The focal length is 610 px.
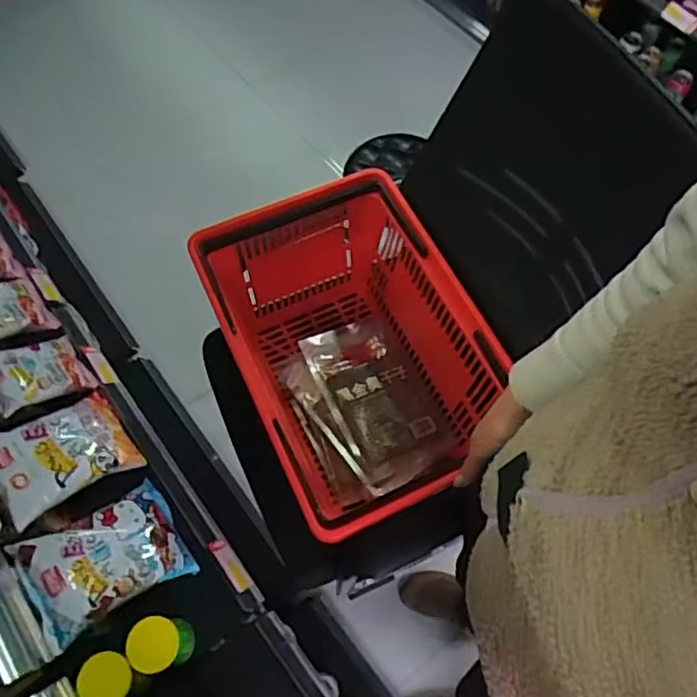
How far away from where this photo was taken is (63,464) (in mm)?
936

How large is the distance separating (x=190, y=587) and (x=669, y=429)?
0.862 meters

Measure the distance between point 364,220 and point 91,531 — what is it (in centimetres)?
62.8

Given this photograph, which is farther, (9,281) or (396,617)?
(396,617)

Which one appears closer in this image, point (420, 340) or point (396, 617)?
point (420, 340)

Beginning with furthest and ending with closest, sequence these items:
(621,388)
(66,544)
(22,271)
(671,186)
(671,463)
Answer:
(22,271), (66,544), (671,186), (621,388), (671,463)

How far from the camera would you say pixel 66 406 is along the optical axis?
3.301 ft

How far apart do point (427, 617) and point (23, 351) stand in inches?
37.00

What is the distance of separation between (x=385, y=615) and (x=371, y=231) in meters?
0.791

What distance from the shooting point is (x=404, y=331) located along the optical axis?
1012mm

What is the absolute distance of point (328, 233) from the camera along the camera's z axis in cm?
98.6

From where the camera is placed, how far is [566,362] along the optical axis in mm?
571

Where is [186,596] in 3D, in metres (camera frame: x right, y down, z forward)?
(-0.252, 0.387, 0.954)

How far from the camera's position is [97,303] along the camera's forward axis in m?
1.467

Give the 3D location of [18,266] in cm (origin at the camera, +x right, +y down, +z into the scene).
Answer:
(-62.6, -15.5, 115.2)

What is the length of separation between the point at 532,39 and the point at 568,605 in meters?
0.788

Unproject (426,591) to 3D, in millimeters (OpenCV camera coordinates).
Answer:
(159, 492, 1240)

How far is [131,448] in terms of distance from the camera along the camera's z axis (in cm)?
100.0

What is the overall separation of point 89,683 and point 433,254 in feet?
2.404

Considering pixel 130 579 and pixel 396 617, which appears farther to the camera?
pixel 396 617

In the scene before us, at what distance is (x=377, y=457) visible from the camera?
93.4 cm

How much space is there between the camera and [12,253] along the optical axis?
1.169 meters

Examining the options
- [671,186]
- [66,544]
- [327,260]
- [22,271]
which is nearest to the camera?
[671,186]
